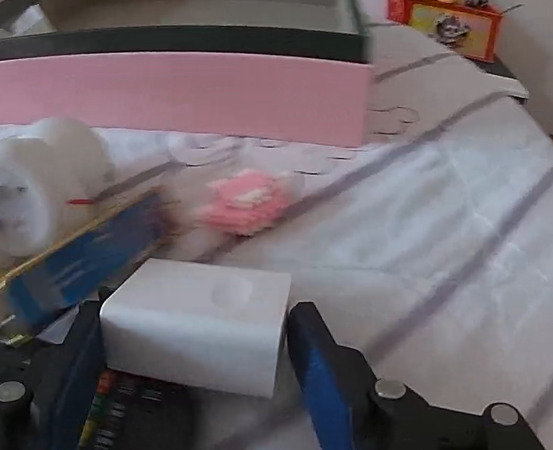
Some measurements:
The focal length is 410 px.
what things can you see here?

a white block, a pink box with a dark rim, a small pink and white object, a white rounded object, a blue item with yellowish edges, a red and yellow box, a striped cloth and gripper fingers

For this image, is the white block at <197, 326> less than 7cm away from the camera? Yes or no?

No.

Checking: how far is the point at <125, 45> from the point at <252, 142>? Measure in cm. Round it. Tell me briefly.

Around 8cm.

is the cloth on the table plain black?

no, it's whitish with darker stripes

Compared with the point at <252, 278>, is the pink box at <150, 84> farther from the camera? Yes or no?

Yes.

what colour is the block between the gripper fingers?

the block between the fingers is white.

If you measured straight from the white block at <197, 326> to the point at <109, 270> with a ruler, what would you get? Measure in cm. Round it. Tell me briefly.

~5cm

